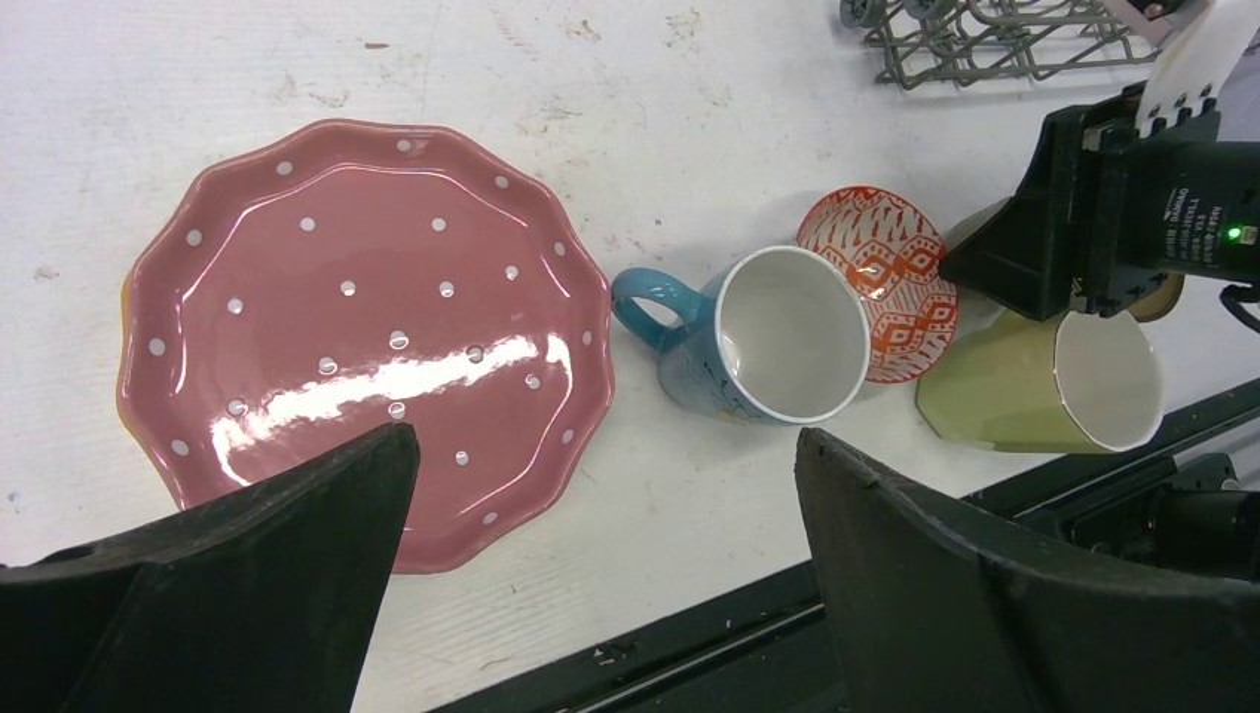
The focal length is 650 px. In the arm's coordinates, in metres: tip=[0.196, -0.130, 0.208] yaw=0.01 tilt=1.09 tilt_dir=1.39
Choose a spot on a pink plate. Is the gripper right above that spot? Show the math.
Pink plate: pixel (357, 327)
Going straight down, the gripper lands at: (501, 456)
Offset right in the picture ~ -0.064 m
Offset up in the picture ~ 0.054 m
Picture right, in the arm's axes = (cos(yaw), sin(yaw)) = (cos(0.01), sin(0.01)) = (1.000, 0.010)
Picture up, in the arm's axes = (-sin(yaw), cos(yaw)) = (-0.010, 1.000)
Move = offset right * picture right + offset up * picture up = -0.064 * (1.000, 0.010) + 0.054 * (-0.010, 1.000) = (-0.065, 0.053) m
New position = tip + move = (0.196, -0.130) + (-0.065, 0.053) = (0.131, -0.077) m
Distance to move = sqrt((-0.065)**2 + 0.053**2) = 0.084 m
Lined up (within 0.02 m)? 0.084 >= 0.02, so no
